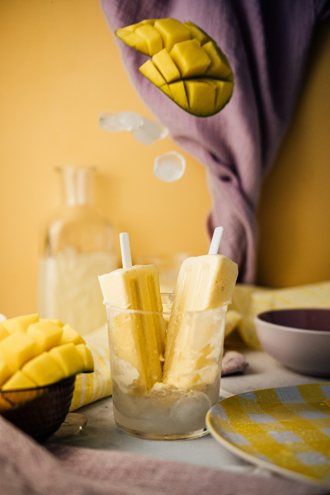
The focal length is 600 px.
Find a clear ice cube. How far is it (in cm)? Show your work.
Location: (190, 409)
Endpoints: (174, 421), (208, 396)
Apparent size = sqrt((208 - 174)^2 + (421 - 396)^2) = 42 px
Real size ≈ 2.8 cm
Distance from the camera = focal length * real size / apparent size = 600 * 2.8 / 42 = 40.0 cm
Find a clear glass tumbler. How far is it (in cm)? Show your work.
Location: (178, 367)
Endpoints: (155, 438), (172, 295)
Apparent size = sqrt((172 - 155)^2 + (438 - 295)^2) = 144 px
Real size ≈ 9.9 cm
Distance from the camera = focal length * real size / apparent size = 600 * 9.9 / 144 = 41.2 cm
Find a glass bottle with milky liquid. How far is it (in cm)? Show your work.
Location: (75, 255)
Endpoints: (72, 325), (80, 168)
Apparent size = sqrt((80 - 72)^2 + (325 - 168)^2) = 157 px
Real size ≈ 20.6 cm
Distance from the camera = focal length * real size / apparent size = 600 * 20.6 / 157 = 78.7 cm
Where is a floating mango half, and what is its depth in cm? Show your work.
Location: (182, 64)
Endpoints: (132, 24), (226, 102)
Apparent size = sqrt((226 - 132)^2 + (102 - 24)^2) = 122 px
Real size ≈ 9.7 cm
Distance from the camera = focal length * real size / apparent size = 600 * 9.7 / 122 = 47.7 cm
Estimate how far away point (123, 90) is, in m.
0.792
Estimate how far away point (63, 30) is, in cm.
77.7
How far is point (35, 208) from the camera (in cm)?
81.6
